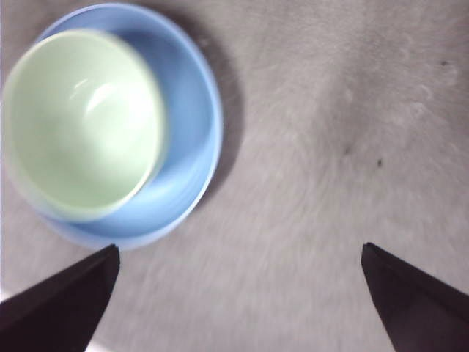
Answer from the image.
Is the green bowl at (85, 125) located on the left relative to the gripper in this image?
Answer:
yes
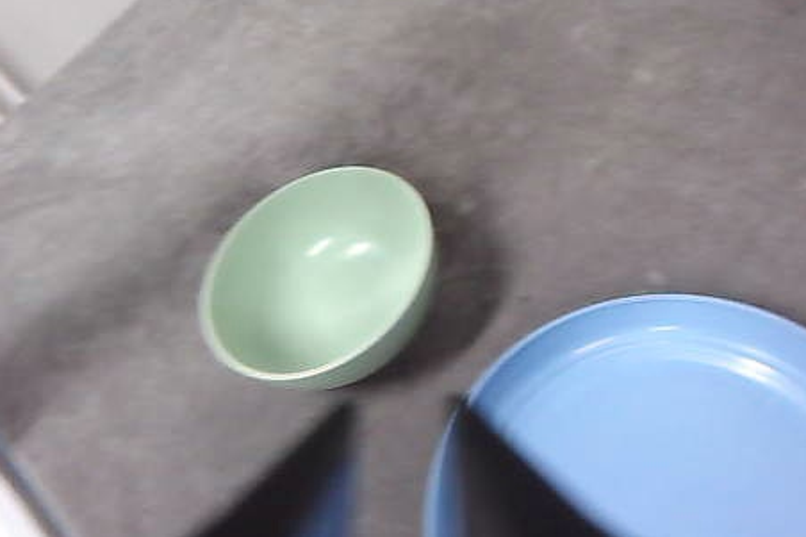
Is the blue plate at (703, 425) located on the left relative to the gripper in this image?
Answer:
no
